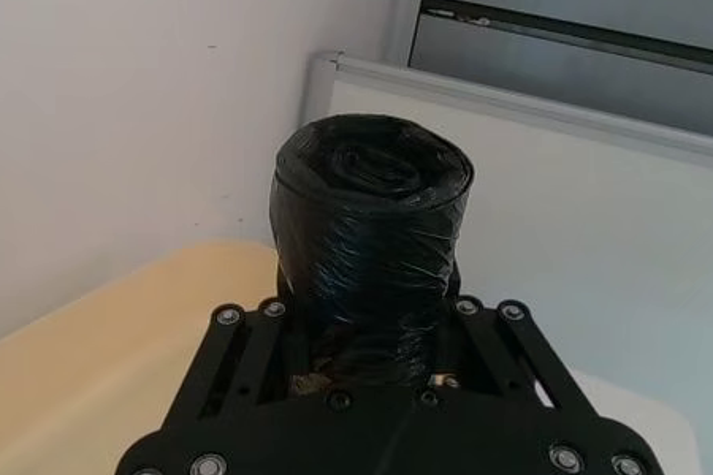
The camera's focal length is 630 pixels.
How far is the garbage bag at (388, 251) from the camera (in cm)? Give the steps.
Physical size ~ 4.3 cm
Opposite edges: (278, 251), (455, 251)
Size in pixels = 455 - 278 = 177 px
Depth = focal length * physical size / size in pixels = 630 * 4.3 / 177 = 15.3 cm
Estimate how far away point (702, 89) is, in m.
1.050
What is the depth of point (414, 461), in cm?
10.8
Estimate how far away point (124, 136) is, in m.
0.481
